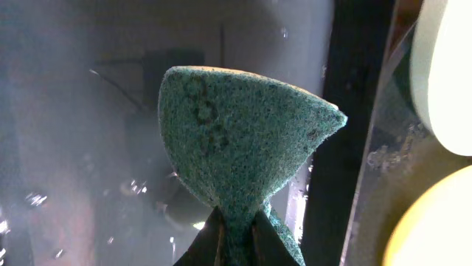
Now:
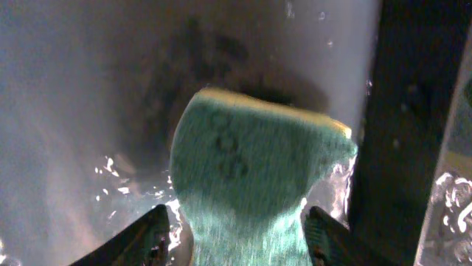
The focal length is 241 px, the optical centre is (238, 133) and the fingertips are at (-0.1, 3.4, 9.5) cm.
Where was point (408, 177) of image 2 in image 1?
[350, 139]
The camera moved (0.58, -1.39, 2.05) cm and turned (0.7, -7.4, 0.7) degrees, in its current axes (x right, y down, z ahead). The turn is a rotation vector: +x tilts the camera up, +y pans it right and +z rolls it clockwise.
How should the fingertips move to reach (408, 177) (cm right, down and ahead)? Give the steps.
Match in image 1: (350, 139)
Lens distortion: small
Corrected for the turn = (350, 139) rotated by (-0.7, 7.4, -0.7) degrees = (391, 141)
Shift in y = 141 - 177 = -36 px
Pixels from centre = 141 - 133 = 8 px
Depth = (focal length * move down - pixels from centre * move ahead) / shift = (241 * (-1.39) - 8 * 2.05) / (-36) = (-334.99 - 16.4) / (-36) = -351.39 / (-36) = 9.8 cm
Right of the camera = (x - centre x) * depth / focal length = (408 - 238) * 9.8 / 241 = 6.9 cm
Down from the camera = (y - centre y) * depth / focal length = (177 - 133) * 9.8 / 241 = 1.8 cm
From the fingertips = (right, down, depth) - fingertips = (6.9, 1.8, 9.8) - (-0.1, 3.4, 9.5) = (7.0, -1.6, 0.3) cm
Between the fingers? no
